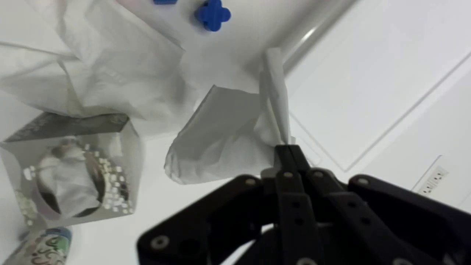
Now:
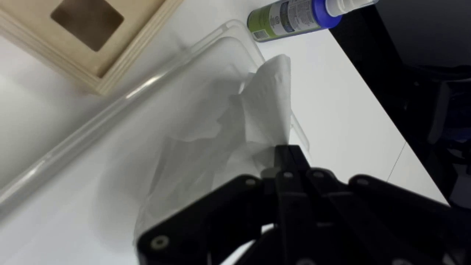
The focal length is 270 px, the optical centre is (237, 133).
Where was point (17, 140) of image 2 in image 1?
[268, 22]
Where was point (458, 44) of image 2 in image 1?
out of view
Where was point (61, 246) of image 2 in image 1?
[328, 77]
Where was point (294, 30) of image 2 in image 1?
out of view
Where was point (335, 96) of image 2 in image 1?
out of view
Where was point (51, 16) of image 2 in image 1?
out of view
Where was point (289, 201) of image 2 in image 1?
on the gripper
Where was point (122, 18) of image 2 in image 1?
out of view
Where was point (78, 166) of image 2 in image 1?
[342, 22]
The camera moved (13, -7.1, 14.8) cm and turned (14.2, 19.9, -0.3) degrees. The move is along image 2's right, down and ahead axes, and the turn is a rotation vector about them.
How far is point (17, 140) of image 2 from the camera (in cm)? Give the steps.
Match in image 1: (268, 22)
Lens distortion: small
Without the rotation = (268, 22) rotated by (-14.2, -19.9, 0.3) degrees = (174, 93)
Disparity in x = 174 - 17 = 157 px
Pixels from centre = 174 - 237 = -63 px
Depth = (focal length * move right - pixels from centre * move ahead) / disparity = (270 * 13 - (-63) * 14.8) / 157 = (3510 - (-932.4)) / 157 = 4442.4 / 157 = 28.3 cm
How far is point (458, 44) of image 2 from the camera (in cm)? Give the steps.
Match in image 1: out of view, so can't triangulate
Depth: about 144.2 cm
